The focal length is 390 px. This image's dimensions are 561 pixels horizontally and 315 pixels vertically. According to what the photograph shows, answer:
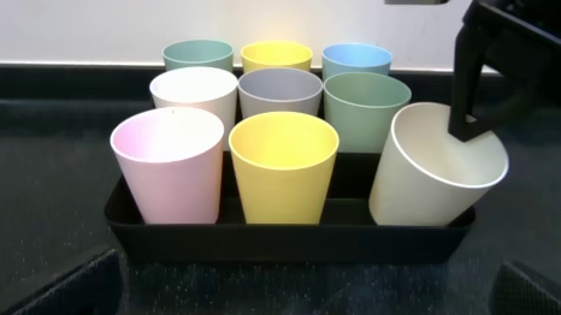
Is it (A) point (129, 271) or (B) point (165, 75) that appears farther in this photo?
(B) point (165, 75)

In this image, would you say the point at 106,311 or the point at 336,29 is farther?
the point at 336,29

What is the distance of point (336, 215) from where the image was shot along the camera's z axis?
1.078 ft

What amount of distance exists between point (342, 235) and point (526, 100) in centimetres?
13.8

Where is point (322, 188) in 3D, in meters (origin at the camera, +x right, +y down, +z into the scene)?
(0.028, 0.021, 0.267)

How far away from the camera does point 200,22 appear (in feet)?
1.489

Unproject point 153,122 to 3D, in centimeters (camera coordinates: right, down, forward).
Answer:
(-9.1, -2.5, 28.1)

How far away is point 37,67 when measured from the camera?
470 millimetres

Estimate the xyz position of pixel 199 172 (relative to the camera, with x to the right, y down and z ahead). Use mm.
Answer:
(-53, 10, 256)

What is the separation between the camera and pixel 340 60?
1.373 ft

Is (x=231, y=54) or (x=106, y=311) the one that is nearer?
(x=106, y=311)

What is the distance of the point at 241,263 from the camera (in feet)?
0.948

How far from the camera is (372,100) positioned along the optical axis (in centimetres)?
36.9

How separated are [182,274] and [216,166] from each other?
83 mm

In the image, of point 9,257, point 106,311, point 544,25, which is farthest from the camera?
point 9,257

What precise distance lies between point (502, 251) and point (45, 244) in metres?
0.357

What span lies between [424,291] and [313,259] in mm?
80

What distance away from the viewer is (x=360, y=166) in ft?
1.068

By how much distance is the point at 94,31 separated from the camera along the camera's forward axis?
460 mm

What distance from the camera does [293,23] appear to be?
0.453 metres

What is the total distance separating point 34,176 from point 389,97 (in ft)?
1.128

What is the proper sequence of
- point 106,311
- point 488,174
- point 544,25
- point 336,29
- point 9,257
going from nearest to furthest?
point 106,311
point 544,25
point 488,174
point 9,257
point 336,29

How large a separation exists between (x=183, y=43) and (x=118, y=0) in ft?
0.321
